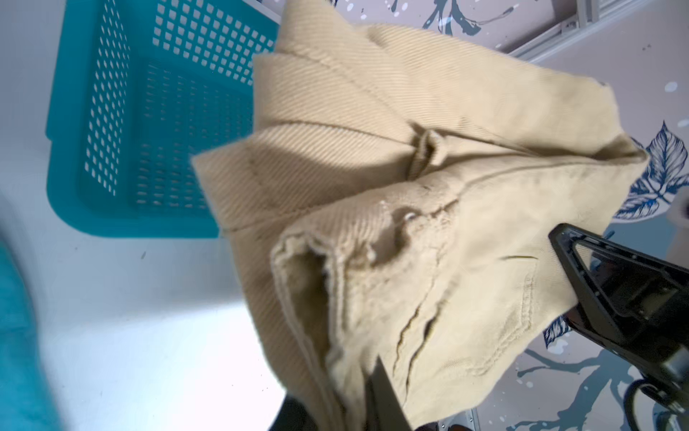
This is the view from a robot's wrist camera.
Of the point at (576, 42) and the point at (536, 137), which is a longer way from the camera?
Answer:
The point at (576, 42).
What depth does the camera see the point at (200, 337) at?
Answer:
28.4cm.
How far off is the point at (467, 281) from whoever took this picture?
Answer:
15.5cm.
